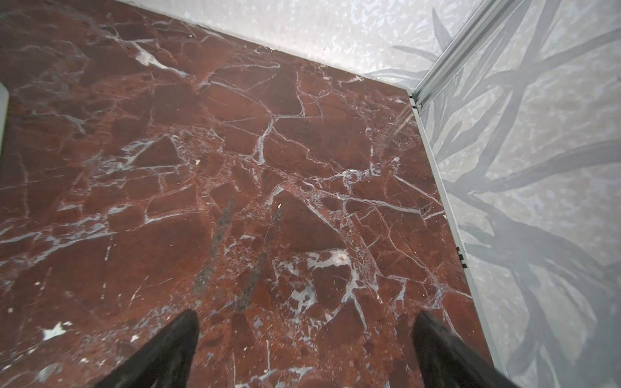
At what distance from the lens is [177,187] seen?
227 mm

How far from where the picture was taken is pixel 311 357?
0.194 meters

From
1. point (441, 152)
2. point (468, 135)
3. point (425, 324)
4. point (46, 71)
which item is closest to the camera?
point (425, 324)

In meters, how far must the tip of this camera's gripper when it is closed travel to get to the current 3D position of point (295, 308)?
0.124

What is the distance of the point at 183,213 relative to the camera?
217 millimetres

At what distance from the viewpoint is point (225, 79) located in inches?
12.35

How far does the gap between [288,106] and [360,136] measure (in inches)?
4.65

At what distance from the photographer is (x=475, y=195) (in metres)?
0.360

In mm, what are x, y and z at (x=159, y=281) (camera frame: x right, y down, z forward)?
(-123, 69, 187)

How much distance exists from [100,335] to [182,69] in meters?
0.294

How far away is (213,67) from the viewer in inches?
12.45

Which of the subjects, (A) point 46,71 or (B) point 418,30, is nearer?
(A) point 46,71

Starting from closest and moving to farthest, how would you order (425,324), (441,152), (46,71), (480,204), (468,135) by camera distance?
(425,324) → (46,71) → (480,204) → (468,135) → (441,152)

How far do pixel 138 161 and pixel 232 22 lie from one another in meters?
0.296

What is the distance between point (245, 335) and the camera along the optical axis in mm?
188

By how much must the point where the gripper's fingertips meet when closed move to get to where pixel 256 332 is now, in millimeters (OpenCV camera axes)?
(-40, 62, 96)

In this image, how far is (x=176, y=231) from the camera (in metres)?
0.208

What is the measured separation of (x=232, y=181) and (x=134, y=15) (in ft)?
0.958

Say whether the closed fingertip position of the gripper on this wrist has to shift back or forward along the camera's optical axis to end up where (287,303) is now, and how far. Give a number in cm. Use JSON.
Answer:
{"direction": "forward", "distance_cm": 11.4}

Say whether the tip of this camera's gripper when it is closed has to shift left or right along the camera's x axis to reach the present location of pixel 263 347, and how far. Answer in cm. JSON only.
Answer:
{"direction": "left", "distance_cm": 3.2}

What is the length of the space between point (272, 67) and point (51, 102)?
26.8 cm

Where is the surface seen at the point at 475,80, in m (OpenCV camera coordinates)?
(0.307, -0.192, 0.387)

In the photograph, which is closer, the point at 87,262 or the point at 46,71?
the point at 87,262

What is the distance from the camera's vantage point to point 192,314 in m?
0.091

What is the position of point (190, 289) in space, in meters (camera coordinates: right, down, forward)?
(-0.098, 0.077, 0.191)

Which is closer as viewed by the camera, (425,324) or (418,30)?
(425,324)

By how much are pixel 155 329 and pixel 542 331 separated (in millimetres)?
419
